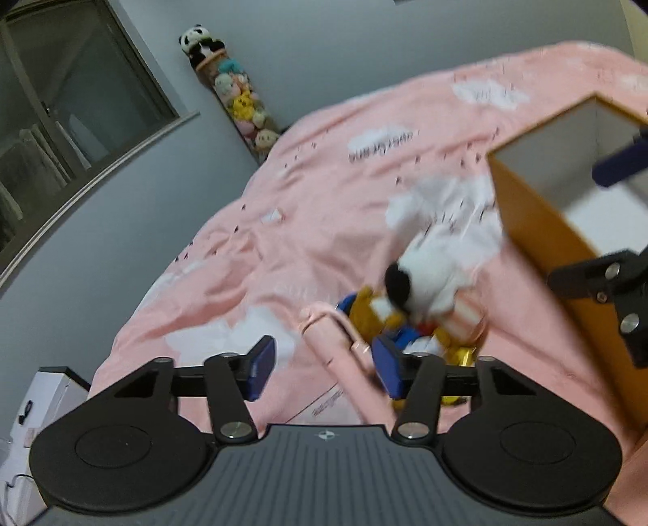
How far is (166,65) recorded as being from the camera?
4.805 ft

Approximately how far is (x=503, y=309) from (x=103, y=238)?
145.4 centimetres

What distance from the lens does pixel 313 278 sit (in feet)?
1.174

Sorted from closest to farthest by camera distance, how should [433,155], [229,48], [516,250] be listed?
1. [516,250]
2. [433,155]
3. [229,48]

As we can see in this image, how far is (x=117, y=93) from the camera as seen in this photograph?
1.357m

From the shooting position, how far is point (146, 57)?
4.411ft

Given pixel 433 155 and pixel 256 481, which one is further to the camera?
pixel 433 155

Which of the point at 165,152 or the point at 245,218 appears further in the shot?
the point at 165,152

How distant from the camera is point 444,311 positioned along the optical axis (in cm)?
26.2

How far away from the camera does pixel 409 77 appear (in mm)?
1671

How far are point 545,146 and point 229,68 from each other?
2142 millimetres

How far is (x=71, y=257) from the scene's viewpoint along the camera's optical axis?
0.941 meters

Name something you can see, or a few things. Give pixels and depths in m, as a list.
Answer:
- pink case (336, 356): 0.275 m

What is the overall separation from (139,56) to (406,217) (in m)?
2.103

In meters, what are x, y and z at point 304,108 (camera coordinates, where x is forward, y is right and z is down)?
(1.981, -0.150, -1.186)

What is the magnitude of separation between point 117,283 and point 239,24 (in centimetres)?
189.1

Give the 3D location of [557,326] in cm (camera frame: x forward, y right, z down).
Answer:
(22.6, 22.4, 5.4)

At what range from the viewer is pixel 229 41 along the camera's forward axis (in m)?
1.651
